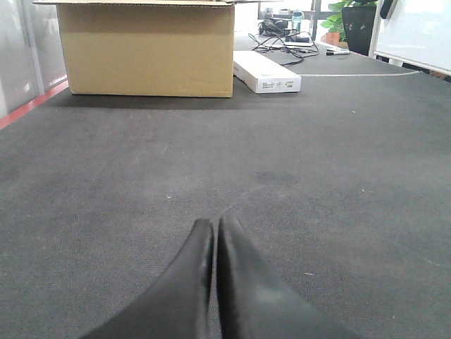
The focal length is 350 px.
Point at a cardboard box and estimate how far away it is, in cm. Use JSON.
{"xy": [127, 47], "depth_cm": 91.9}
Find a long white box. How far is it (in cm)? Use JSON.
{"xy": [263, 75], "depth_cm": 105.1}
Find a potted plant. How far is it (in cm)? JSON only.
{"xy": [351, 27], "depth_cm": 291.7}
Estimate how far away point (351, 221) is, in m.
0.432
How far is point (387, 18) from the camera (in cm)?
160.6
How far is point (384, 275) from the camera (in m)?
0.348
